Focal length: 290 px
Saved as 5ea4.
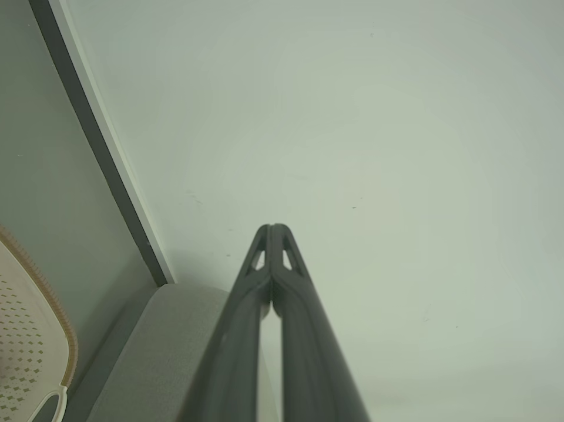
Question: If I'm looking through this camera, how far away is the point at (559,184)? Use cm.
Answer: 49.5 centimeters.

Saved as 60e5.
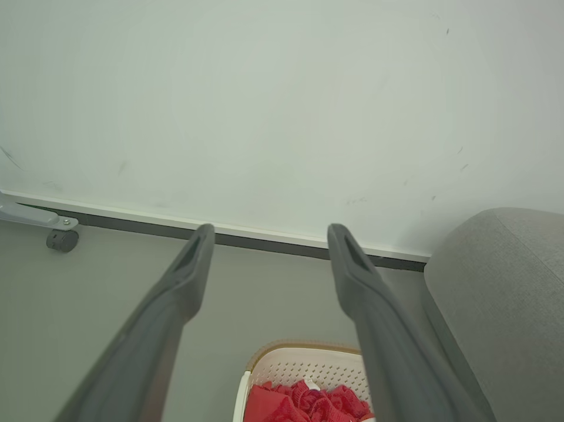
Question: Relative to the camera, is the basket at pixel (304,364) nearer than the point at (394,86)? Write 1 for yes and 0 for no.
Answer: 1

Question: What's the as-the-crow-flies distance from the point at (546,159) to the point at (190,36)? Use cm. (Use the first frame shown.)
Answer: 63.7 centimeters.

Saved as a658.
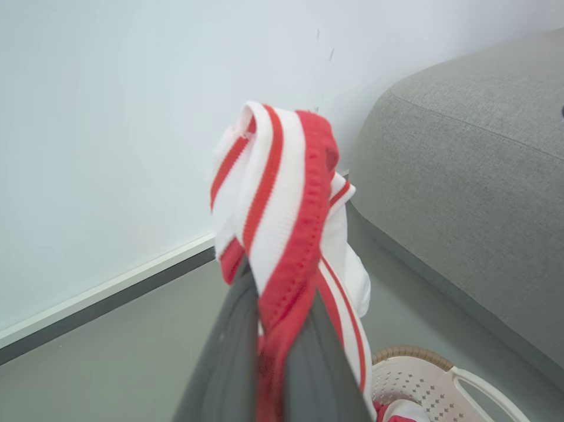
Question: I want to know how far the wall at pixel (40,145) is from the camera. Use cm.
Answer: 31.9 centimeters.

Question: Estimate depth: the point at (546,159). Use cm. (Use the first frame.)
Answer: 47.4 centimeters.

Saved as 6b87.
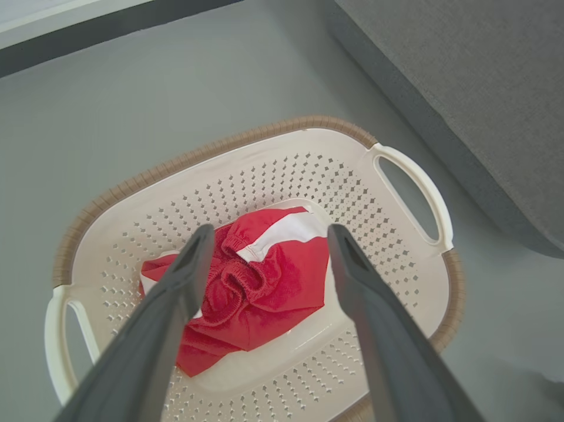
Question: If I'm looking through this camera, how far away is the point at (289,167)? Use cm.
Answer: 32.0 centimeters.

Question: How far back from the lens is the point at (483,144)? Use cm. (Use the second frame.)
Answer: 62.6 centimeters.

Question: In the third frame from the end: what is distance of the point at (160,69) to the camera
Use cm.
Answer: 51.6 centimeters.

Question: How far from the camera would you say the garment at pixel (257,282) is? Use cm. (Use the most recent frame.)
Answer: 28.6 centimeters.

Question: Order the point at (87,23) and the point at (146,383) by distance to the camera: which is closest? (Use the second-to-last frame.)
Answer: The point at (87,23).

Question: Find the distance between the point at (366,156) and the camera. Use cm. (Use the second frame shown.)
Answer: 63.1 centimeters.

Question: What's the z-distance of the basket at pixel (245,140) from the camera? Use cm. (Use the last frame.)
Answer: 26.2 centimeters.

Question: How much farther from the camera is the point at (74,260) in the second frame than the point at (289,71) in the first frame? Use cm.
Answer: 14.2 centimeters.

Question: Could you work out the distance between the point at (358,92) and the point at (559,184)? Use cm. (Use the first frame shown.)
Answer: 39.8 centimeters.

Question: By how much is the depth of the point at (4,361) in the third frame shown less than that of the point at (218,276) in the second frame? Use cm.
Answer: 26.3 centimeters.

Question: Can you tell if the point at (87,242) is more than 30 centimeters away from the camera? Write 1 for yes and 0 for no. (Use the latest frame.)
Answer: 0

